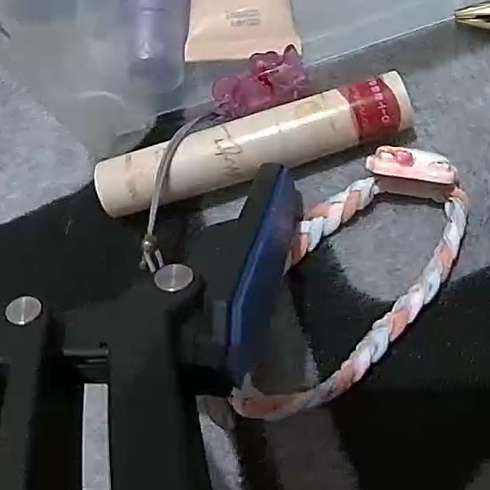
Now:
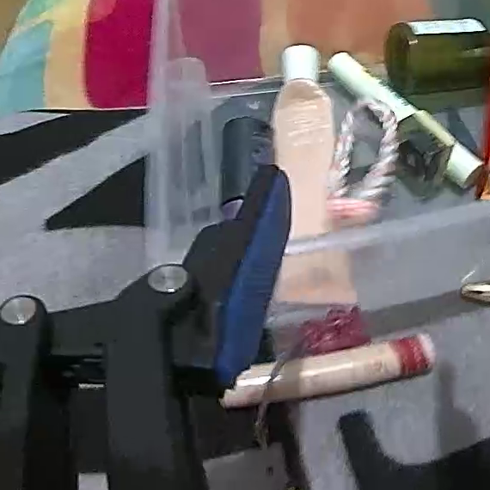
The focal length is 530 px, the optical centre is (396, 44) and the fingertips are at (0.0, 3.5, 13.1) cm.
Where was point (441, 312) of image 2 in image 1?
[436, 51]
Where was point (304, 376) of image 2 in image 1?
[218, 150]
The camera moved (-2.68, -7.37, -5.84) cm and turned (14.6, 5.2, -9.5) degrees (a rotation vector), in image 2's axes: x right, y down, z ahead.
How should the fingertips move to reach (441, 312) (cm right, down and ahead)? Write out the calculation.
In image 1: (436, 51)
Lens distortion: too large to triangulate
Estimated depth ≈ 20.4 cm
Right of the camera ≈ 1.9 cm
Down from the camera ≈ 11.4 cm
From the fingertips = (right, down, depth) - fingertips = (1.9, 11.4, 20.4) - (0.0, 3.5, 13.1) = (1.9, 7.9, 7.3) cm
Is that point where the fingertips would close? no
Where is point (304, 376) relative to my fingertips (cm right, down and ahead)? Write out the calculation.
In image 1: (218, 150)
Lens distortion: significant, but it mostly cancels in the depth
Corrected for the turn = (218, 150) rotated by (-14.6, -5.2, 9.5) degrees = (116, 268)
Parallax in x = 116 - 304 = -188 px
Pixels from centre = 116 - 396 = -280 px
Depth = (focal length × move right - pixels from centre × move ahead) / parallax = (530 × (-2.68) - (-280) × (-5.84)) / (-188) = (-1420.4 - 1635.2) / (-188) = -3055.6 / (-188) = 16.3 cm
Right of the camera ≈ -3.3 cm
Down from the camera ≈ 12.1 cm
From the fingertips = (right, down, depth) - fingertips = (-3.3, 12.1, 16.3) - (0.0, 3.5, 13.1) = (-3.3, 8.6, 3.2) cm
Is that point where the fingertips would close? no
